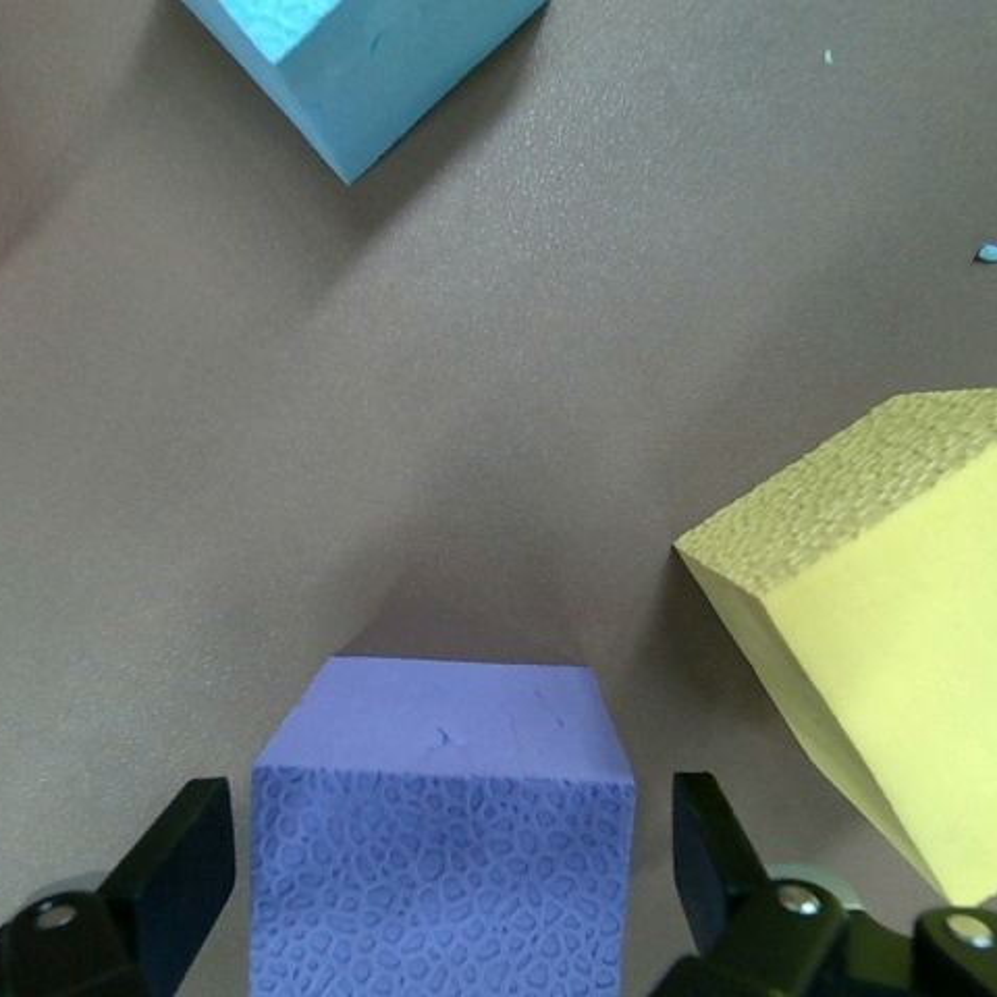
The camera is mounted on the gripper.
Prompt: Does the robot need to move its hand up or down, as its camera sees things, to point at the light blue cube at <356, 71>?
(A) down
(B) up
Response: (B) up

Prompt: Does the robot need to move its hand up or down, as its camera sees things, to point at the yellow block at <941, 590>?
(A) up
(B) down
Response: (A) up

Prompt: how far left or right do the fingers have to go to be in line with the yellow block at <941, 590>
(A) 8 centimetres to the right
(B) 8 centimetres to the left
Response: (A) 8 centimetres to the right

